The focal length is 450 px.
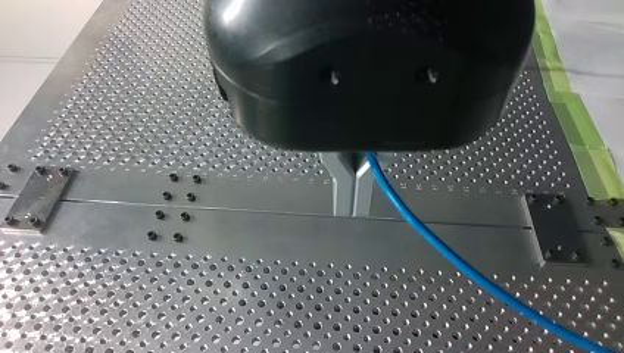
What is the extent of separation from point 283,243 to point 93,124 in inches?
13.55

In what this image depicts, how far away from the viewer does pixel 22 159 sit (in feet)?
1.953

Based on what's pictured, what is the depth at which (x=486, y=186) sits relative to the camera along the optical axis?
576 mm

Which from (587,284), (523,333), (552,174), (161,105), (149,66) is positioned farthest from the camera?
(149,66)

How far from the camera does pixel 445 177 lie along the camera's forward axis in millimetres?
585

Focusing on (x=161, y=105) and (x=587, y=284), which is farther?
(x=161, y=105)

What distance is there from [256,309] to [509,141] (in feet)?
1.367

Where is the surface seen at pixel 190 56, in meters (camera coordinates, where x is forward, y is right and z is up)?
(0.750, -0.212, 0.224)

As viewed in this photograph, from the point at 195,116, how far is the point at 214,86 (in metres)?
0.074

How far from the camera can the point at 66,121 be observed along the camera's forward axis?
645mm

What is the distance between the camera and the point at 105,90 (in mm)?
690

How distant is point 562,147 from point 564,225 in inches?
5.58

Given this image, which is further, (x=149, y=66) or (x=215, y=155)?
(x=149, y=66)

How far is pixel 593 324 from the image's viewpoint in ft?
1.514

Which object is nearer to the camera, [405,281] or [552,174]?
[405,281]

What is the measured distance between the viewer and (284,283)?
0.484 metres

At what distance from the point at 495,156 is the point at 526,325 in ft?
0.787

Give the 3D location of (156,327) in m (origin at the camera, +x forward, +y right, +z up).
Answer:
(0.452, -0.161, -0.138)

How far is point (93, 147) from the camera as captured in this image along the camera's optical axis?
611 mm

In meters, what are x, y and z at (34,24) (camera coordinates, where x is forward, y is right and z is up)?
(1.721, -1.088, 0.641)

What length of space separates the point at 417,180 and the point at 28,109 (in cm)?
56.9

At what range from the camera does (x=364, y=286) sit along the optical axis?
0.484 metres

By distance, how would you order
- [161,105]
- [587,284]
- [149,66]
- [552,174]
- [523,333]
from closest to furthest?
1. [523,333]
2. [587,284]
3. [552,174]
4. [161,105]
5. [149,66]
